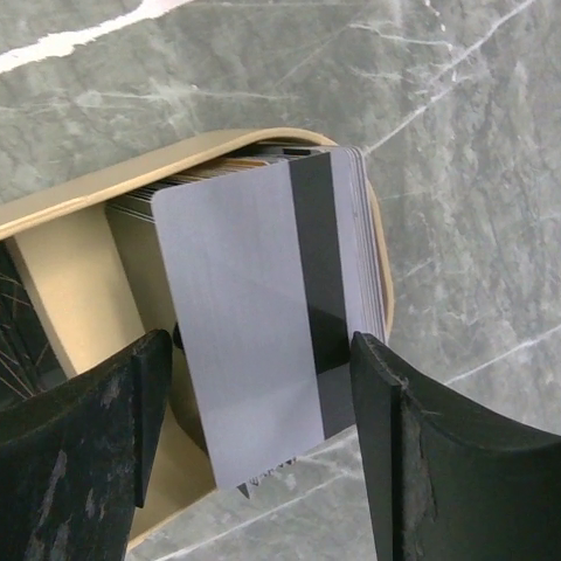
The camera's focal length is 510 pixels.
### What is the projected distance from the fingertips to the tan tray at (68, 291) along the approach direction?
0.7 in ahead.

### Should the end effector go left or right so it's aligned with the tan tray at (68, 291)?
Left, as far as I can tell.

